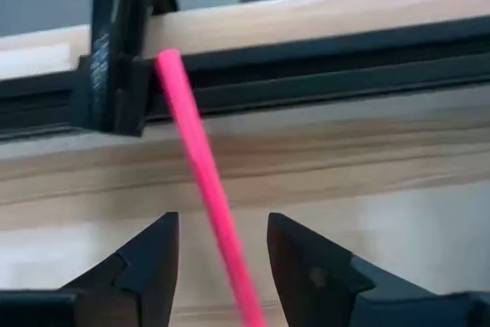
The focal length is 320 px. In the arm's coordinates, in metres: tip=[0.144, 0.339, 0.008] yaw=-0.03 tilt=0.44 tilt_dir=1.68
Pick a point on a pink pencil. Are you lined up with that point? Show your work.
Pink pencil: pixel (171, 71)
Spot straight below the gripper: (229, 229)
Error right in the image ≈ -0.019 m
Error up in the image ≈ 0.052 m
Image right, in the arm's axes = (cos(yaw), sin(yaw)) = (cos(-0.03), sin(-0.03)) = (1.000, -0.030)
Image up, in the arm's axes = (-sin(yaw), cos(yaw)) = (0.030, 1.000)
Move = error right * image right + error up * image up = -0.019 * (1.000, -0.030) + 0.052 * (0.030, 1.000) = (-0.017, 0.053) m
New position = tip + move = (0.144, 0.339) + (-0.017, 0.053) = (0.127, 0.392) m
Distance to move = sqrt((-0.017)^2 + 0.053^2) = 0.056 m
Lined up (within 0.02 m)? 0.056 >= 0.02, so no
